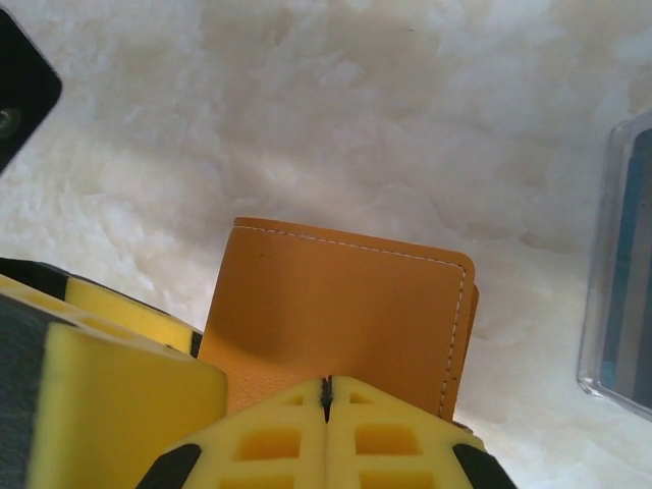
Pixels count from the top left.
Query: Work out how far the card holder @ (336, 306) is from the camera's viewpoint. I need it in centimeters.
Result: 10.8 cm.
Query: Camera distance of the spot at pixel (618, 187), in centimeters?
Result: 15.5 cm.
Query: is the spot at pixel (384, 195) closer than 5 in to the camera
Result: Nope.
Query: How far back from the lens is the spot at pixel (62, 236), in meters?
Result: 0.291 m.
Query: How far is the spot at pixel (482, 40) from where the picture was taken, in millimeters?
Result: 182 mm.
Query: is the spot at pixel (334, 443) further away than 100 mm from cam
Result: Nope.
